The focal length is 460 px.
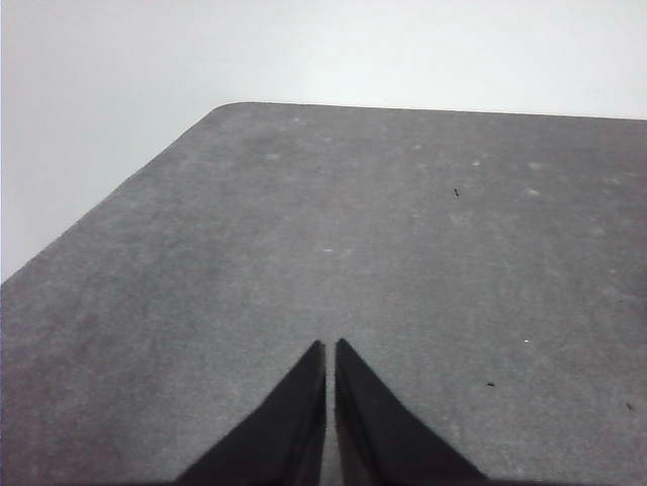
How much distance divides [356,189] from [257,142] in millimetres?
184

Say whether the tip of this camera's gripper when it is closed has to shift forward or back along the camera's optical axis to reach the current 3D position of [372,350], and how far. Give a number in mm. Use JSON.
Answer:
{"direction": "forward", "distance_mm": 159}

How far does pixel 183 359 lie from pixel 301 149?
1.138 ft

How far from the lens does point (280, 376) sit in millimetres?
266

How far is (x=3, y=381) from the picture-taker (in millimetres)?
261

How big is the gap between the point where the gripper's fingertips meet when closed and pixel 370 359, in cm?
16.1

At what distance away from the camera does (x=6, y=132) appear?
756 millimetres

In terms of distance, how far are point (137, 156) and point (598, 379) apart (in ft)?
2.390

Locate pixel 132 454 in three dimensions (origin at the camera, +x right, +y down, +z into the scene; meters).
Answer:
(-0.097, 0.103, 0.225)

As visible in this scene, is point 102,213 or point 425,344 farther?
point 102,213

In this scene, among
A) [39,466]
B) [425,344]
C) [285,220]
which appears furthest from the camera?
[285,220]

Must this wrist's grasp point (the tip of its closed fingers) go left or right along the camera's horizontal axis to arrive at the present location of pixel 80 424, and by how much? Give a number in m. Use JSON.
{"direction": "left", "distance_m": 0.130}

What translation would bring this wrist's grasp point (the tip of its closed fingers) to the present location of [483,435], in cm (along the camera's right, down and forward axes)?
(7.7, 6.8, 11.2)

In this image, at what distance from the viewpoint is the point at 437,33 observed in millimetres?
636

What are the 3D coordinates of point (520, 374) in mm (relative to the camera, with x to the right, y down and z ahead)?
(110, 76, 269)

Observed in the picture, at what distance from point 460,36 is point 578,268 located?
0.412 m

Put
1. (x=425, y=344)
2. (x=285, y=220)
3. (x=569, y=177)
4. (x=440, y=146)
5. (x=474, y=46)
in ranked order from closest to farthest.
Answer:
(x=425, y=344), (x=285, y=220), (x=569, y=177), (x=440, y=146), (x=474, y=46)

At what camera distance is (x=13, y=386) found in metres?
0.258

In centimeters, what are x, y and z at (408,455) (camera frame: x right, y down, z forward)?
(1.2, 3.3, 7.2)

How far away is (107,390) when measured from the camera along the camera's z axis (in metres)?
0.257

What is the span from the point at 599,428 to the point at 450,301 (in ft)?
0.378

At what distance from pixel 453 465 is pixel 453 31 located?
66.6 cm

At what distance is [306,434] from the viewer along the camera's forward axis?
0.285 feet

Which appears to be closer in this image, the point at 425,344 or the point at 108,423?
the point at 108,423

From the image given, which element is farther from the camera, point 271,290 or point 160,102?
point 160,102

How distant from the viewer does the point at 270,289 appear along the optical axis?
0.333 metres

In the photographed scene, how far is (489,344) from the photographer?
0.289 meters
